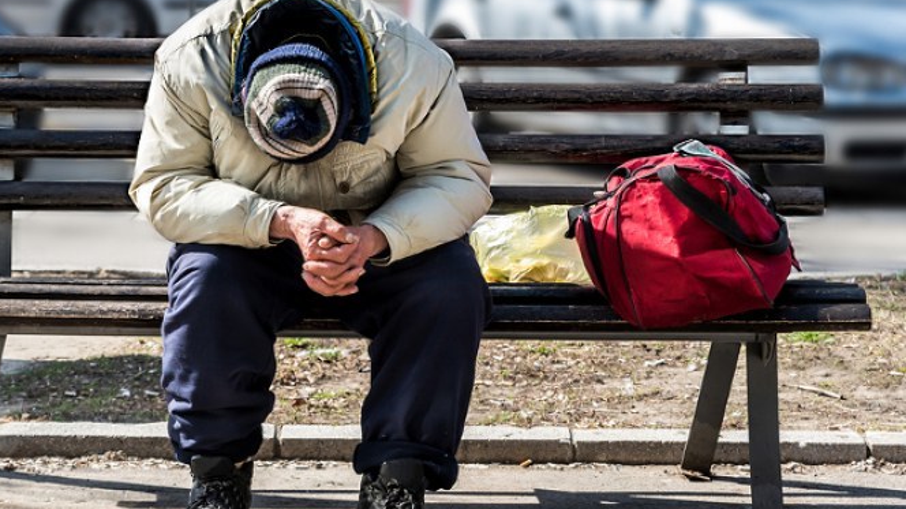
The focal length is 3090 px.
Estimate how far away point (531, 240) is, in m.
8.316
